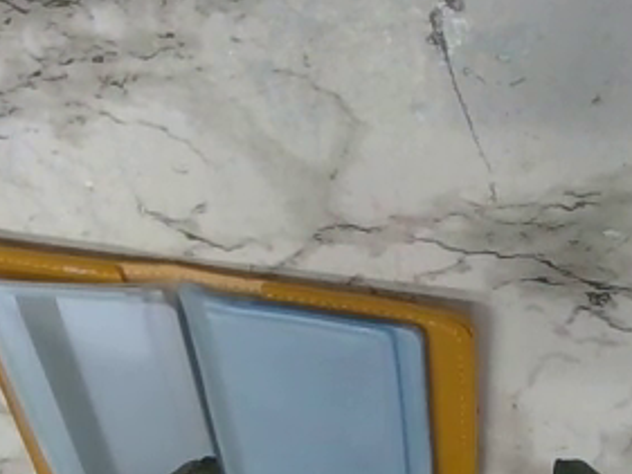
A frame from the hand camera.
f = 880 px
Give the depth of point <264, 124> relative to the camera. Report lengths in millimetres.

217 mm

Is the separation between point <298, 308> and the camera under 100 mm?

no

Please estimate how far point <154, 16> lies from point <298, 308>. Report lengths in millimetres.

78 mm

What is the distance between point <19, 425> and point <160, 400>, measured point to point? Report lengths in millimetres.

59 mm

